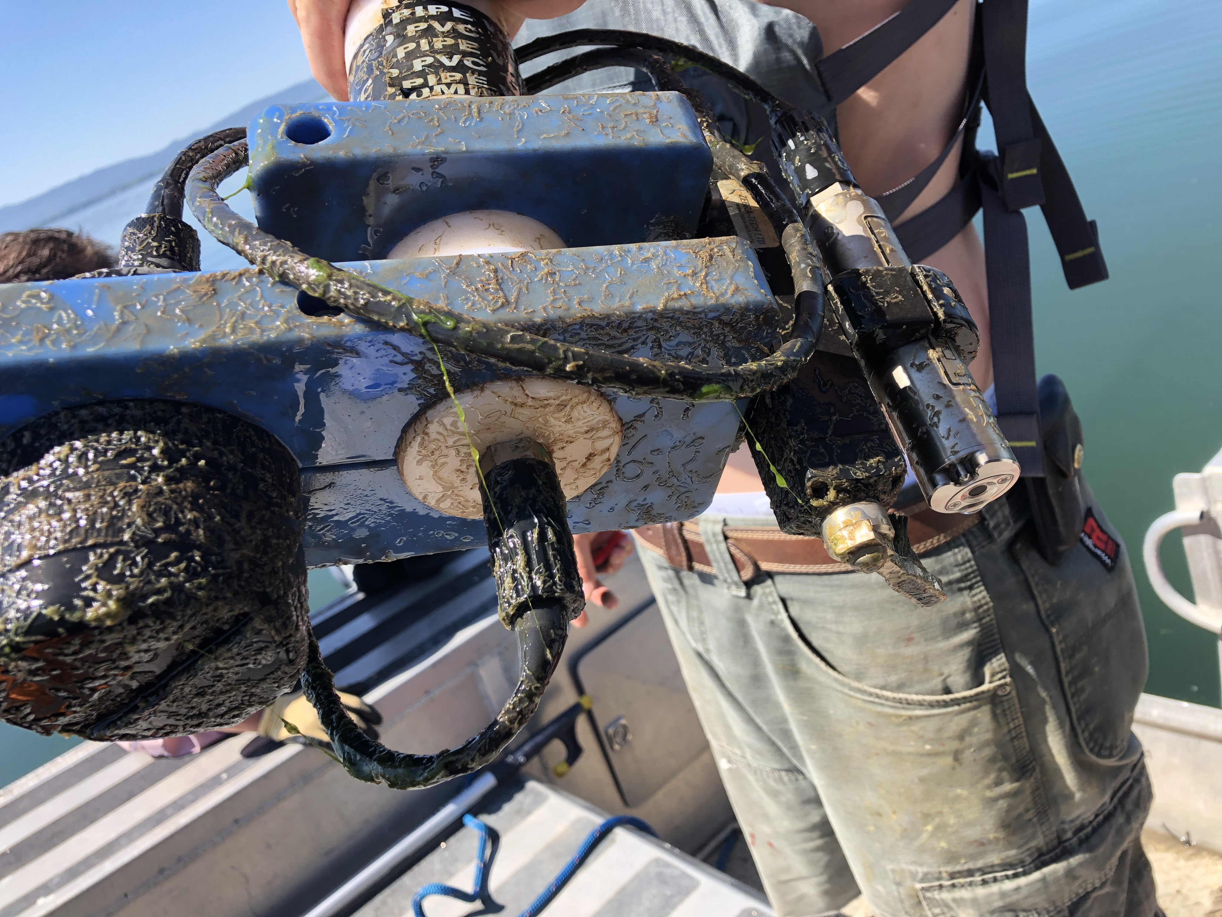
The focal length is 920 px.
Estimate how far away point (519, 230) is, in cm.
37.2
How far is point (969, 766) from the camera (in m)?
0.70
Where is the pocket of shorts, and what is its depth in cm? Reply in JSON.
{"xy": [1093, 639], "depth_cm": 71.9}
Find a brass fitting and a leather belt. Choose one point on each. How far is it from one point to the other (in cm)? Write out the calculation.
Brass fitting: at (859, 536), depth ≈ 36.9 cm
Leather belt: at (782, 544), depth ≈ 71.5 cm
Gap in the image plane ≈ 4.9 cm
Depth gap = 71.5 − 36.9 = 34.6 cm
Straight-line distance = √(gap in the image plane² + depth gap²) = √(4.9² + 34.6²) = 34.9 cm
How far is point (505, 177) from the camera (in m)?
0.37
